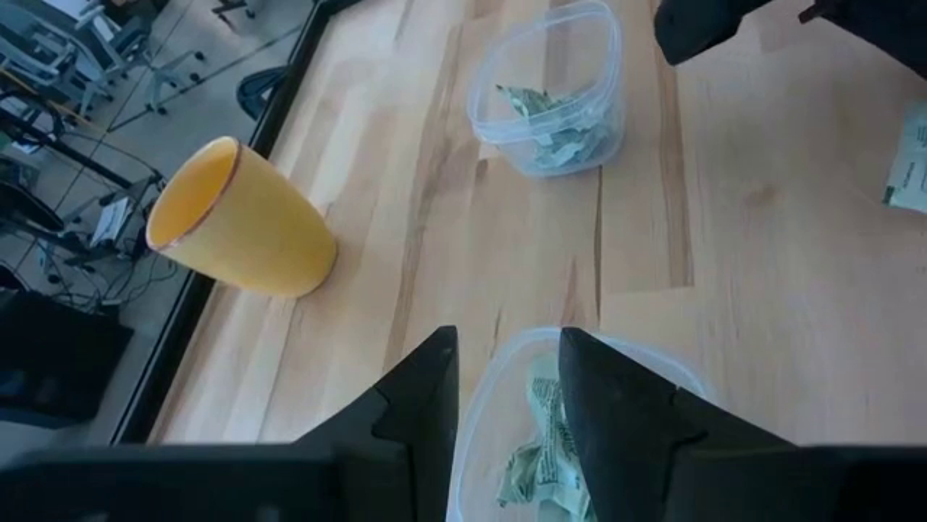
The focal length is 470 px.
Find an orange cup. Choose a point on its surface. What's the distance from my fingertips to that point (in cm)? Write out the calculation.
Where the fingertips would meet: pixel (511, 347), depth: about 11.0 cm
Orange cup: pixel (236, 225), depth: about 28.2 cm
Ahead = object depth - fingertip depth = 28.2 - 11.0 = 17.2 cm
Right of the fingertips: about -15.0 cm
Down from the fingertips: about -4.3 cm
Total distance = sqrt(ahead^2 + right^2 + down^2) = sqrt(17.2^2 + (-15.0)^2 + (-4.3)^2) = 23.2 cm
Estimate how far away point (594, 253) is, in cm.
24.7
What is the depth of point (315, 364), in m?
0.314
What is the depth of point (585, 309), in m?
0.234
